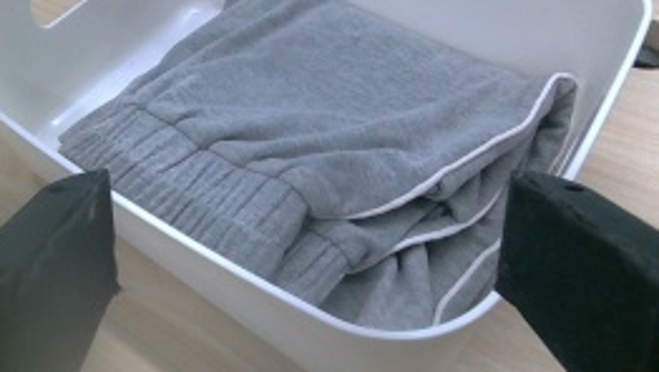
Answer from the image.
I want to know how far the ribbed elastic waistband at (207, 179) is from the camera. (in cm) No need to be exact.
About 23 centimeters from the camera.
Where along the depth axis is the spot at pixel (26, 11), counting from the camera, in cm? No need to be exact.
Roughly 28 centimeters.
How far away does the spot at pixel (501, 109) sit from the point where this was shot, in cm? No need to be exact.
About 25 centimeters from the camera.
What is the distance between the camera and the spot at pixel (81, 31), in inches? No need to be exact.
12 inches, roughly.
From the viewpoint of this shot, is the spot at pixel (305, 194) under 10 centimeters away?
no
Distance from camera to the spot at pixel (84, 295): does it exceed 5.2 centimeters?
yes
